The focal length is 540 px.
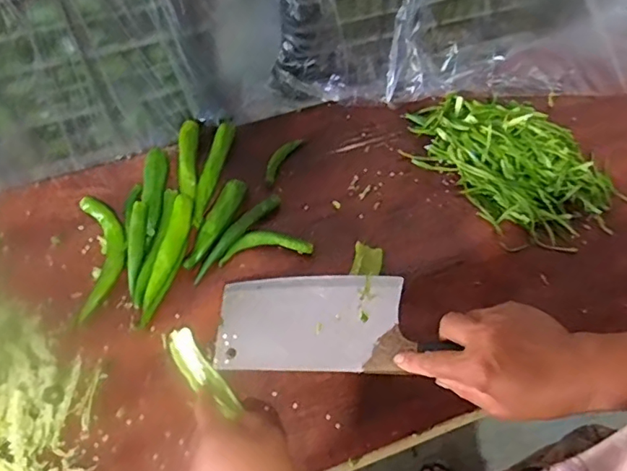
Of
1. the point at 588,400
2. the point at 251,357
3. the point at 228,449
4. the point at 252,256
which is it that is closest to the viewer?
the point at 588,400

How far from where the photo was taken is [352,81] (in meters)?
0.659

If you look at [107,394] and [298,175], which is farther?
[298,175]

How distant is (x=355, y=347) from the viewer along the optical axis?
1.530 feet

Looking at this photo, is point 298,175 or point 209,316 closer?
point 209,316

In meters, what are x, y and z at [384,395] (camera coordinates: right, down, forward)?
(0.068, 0.153, 0.514)

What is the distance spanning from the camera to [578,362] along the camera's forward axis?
1.214 feet

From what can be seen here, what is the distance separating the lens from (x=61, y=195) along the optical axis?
597 mm

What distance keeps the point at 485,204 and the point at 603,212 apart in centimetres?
13.7

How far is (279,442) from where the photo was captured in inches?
17.75

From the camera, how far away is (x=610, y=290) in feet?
1.923

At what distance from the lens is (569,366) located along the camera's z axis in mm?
370

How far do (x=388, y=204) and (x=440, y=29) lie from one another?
0.780 ft

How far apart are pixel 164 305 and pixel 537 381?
0.358m

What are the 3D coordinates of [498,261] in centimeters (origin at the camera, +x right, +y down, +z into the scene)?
(20.5, 2.9, 59.5)

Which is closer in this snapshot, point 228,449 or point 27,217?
point 228,449

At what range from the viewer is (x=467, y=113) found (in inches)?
26.17

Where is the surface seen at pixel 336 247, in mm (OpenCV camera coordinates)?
(25, 13, 591)

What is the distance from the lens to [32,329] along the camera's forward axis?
525 mm

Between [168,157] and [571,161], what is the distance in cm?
46.2

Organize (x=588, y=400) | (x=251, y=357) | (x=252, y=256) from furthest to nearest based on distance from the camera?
(x=252, y=256)
(x=251, y=357)
(x=588, y=400)

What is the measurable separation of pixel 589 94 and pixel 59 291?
2.227 ft

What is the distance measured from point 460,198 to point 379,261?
5.28 inches
